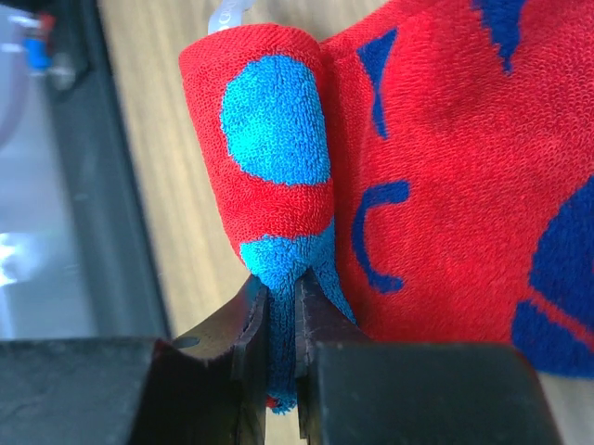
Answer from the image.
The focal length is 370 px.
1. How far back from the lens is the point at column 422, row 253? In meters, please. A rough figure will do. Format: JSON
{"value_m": 0.13}
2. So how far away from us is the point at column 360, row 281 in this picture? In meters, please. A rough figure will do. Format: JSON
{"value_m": 0.14}
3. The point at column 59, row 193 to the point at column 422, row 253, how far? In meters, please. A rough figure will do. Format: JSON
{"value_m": 0.37}
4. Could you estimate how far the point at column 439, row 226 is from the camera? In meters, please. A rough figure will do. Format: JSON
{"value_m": 0.12}
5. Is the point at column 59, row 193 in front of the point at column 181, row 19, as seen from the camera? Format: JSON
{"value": false}
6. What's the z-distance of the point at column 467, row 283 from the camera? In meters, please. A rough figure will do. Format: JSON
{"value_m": 0.12}
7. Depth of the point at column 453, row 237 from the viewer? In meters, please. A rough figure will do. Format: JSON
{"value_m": 0.12}
